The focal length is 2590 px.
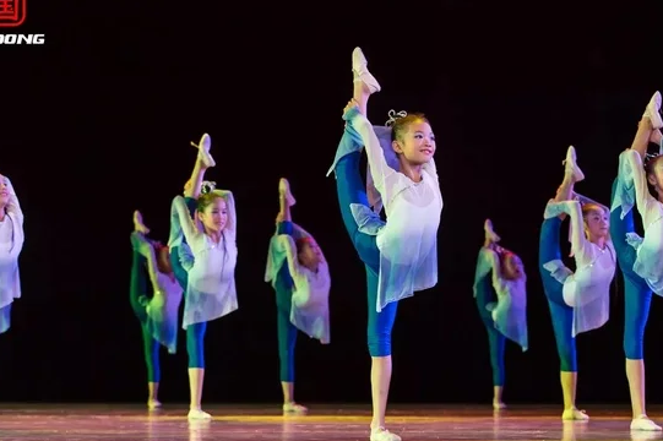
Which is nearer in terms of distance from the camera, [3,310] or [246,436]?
[246,436]

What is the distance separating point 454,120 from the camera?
20.5 meters

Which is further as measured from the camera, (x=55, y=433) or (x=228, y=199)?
(x=228, y=199)

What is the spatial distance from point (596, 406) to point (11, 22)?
220 inches

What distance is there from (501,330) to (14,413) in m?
4.01

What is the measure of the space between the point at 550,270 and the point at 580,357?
4420 millimetres

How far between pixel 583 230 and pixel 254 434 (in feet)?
12.5

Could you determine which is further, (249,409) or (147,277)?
(147,277)

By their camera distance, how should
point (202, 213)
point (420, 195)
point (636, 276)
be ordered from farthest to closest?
point (202, 213)
point (636, 276)
point (420, 195)

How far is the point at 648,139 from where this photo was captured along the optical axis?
13182mm

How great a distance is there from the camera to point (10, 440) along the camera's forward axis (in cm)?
1174

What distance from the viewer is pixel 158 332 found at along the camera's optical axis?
19108 millimetres

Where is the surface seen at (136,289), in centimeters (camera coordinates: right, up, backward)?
(-146, -52, -1939)

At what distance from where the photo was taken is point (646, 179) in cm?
1311

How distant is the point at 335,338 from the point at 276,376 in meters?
0.57

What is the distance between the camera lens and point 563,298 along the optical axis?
16211 mm

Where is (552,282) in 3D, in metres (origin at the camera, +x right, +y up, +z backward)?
(1.38, -0.39, -16.19)

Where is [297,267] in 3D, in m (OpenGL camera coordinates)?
(-0.24, -0.34, -18.47)

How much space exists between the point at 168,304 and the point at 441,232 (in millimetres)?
2691

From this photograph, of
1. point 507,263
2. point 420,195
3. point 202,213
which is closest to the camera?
point 420,195

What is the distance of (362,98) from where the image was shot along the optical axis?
11279mm

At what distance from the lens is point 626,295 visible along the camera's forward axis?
43.6 feet

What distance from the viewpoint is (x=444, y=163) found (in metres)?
20.5
